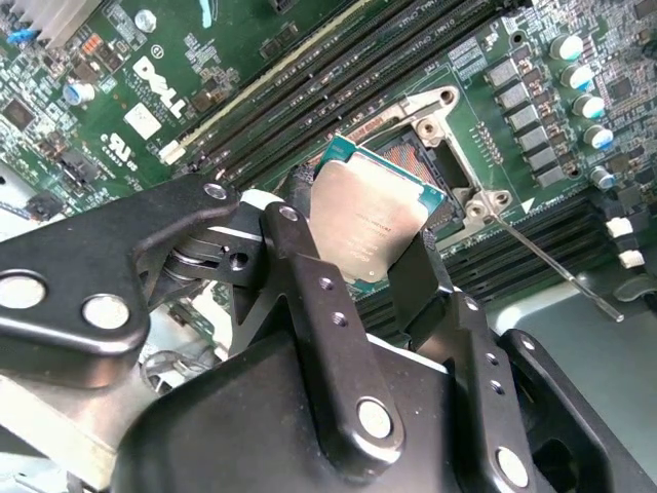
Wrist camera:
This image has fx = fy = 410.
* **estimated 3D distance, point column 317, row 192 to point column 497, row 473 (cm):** 9.8
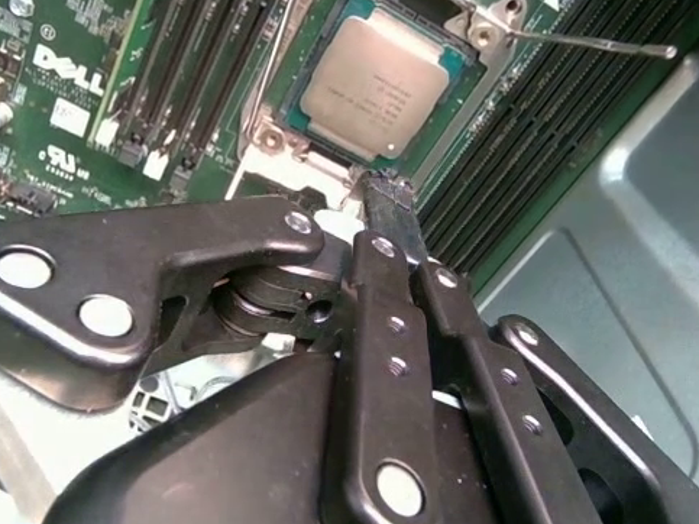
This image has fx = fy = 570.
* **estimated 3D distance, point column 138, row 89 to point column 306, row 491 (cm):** 17.7
